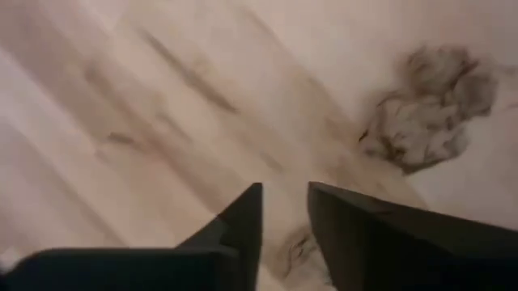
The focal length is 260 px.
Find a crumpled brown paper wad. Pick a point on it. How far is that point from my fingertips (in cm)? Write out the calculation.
Where the fingertips would meet: at (285, 191), depth ≈ 10.9 cm
Crumpled brown paper wad: at (425, 109), depth ≈ 18.8 cm
Ahead = object depth − fingertip depth = 18.8 − 10.9 = 7.9 cm
Right of the fingertips ≈ 10.9 cm
Down from the fingertips ≈ -4.6 cm
Straight-line distance = √(ahead² + right² + down²) = √(7.9² + 10.9² + (-4.6)²) = 14.2 cm
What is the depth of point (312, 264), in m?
0.23
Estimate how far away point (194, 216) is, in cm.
23.0
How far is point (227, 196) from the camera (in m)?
0.22
